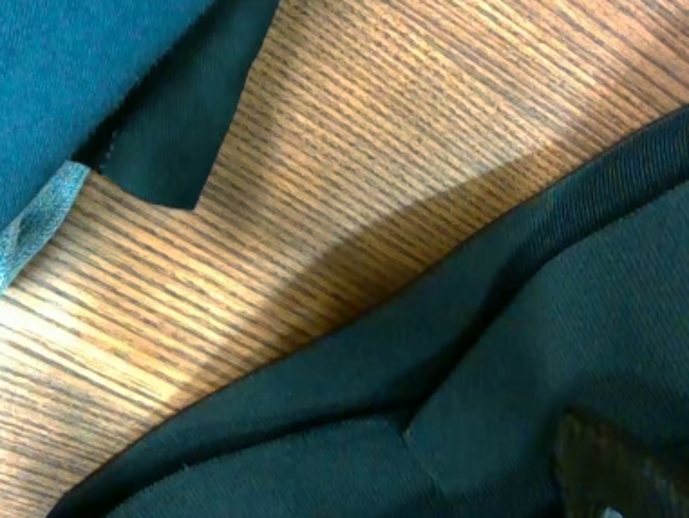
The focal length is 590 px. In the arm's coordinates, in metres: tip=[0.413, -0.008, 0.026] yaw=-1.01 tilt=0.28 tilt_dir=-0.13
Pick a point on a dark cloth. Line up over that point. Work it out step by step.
Dark cloth: pixel (641, 305)
Spot straight below the gripper: (240, 340)
Error right in the picture: about 0.087 m
Error up in the picture: about 0.008 m
Picture right, in the arm's axes = (cos(yaw), sin(yaw)) = (cos(-1.01), sin(-1.01)) = (0.532, -0.847)
Picture up, in the arm's axes = (-sin(yaw), cos(yaw)) = (0.847, 0.532)
Move = error right * picture right + error up * picture up = 0.087 * (0.532, -0.847) + 0.008 * (0.847, 0.532) = (0.053, -0.069) m
Target = tip + move = (0.413, -0.008) + (0.053, -0.069) = (0.466, -0.077) m
Length of the move = sqrt(0.053^2 + (-0.069)^2) = 0.087 m
Lined up to begin with (within 0.02 m)? 0.087 >= 0.02, so no
